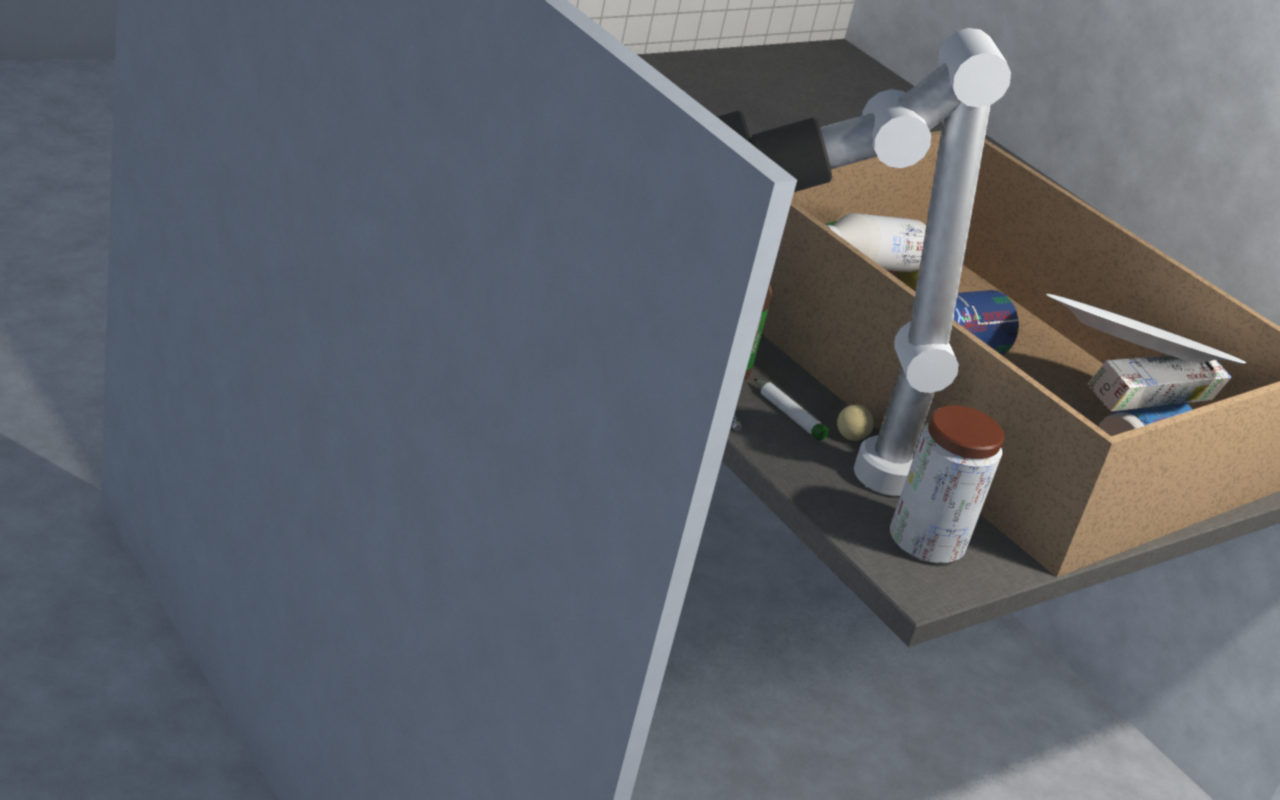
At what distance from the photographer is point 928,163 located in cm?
230.1

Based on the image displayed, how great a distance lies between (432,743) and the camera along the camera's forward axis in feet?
6.07

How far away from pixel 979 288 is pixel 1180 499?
51.0 centimetres

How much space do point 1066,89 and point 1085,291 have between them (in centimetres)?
52.4

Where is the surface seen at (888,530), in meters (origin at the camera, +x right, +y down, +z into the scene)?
(0.256, 0.135, 1.825)

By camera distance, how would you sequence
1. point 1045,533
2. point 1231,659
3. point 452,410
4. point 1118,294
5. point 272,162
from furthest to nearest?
point 1231,659
point 1118,294
point 272,162
point 1045,533
point 452,410

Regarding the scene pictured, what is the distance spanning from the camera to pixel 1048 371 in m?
2.16

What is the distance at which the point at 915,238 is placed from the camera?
2.12 meters

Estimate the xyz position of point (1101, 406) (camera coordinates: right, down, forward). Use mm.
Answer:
(553, 8, 2117)

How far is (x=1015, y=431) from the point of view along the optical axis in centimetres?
181.9

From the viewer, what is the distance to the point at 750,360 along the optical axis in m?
2.00

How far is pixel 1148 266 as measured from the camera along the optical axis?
2.12m

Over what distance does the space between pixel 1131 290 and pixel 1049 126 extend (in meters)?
0.57

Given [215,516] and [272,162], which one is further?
[215,516]

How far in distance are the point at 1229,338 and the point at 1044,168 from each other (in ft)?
2.25

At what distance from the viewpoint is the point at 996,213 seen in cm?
229.6

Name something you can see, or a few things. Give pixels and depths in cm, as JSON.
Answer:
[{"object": "plate", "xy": [1141, 336], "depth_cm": 188.8}, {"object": "jar", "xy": [947, 484], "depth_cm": 173.4}]
